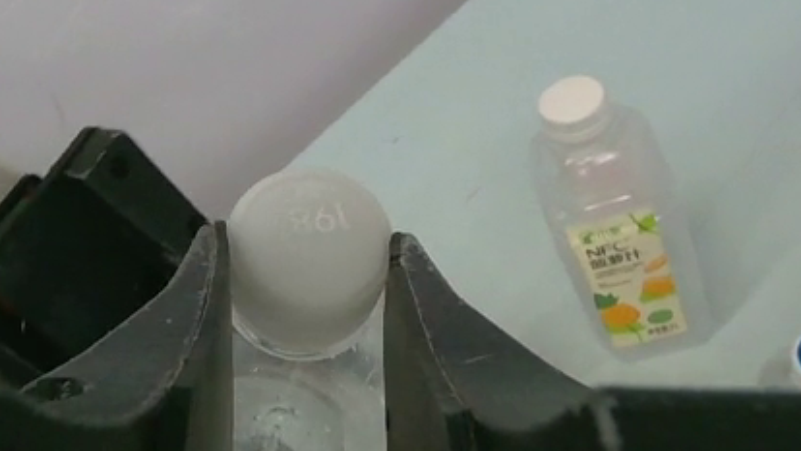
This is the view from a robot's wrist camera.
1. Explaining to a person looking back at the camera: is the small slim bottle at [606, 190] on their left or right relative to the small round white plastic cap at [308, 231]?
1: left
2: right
1
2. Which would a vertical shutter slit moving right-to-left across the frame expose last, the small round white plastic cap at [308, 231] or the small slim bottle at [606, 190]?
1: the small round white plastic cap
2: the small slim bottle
1
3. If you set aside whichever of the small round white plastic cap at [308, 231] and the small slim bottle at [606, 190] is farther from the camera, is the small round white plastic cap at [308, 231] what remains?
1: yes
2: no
1
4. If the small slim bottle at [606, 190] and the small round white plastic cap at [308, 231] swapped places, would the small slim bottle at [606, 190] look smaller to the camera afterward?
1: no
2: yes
1
